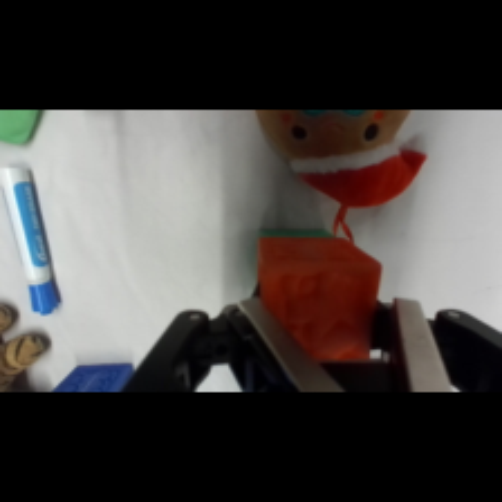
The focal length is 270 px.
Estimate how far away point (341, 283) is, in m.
0.12
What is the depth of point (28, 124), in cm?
20.2
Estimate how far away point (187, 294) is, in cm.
24.5
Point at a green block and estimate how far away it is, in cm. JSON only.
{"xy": [16, 126], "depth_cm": 20.0}
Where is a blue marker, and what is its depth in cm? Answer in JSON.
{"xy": [19, 184], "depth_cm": 21.0}
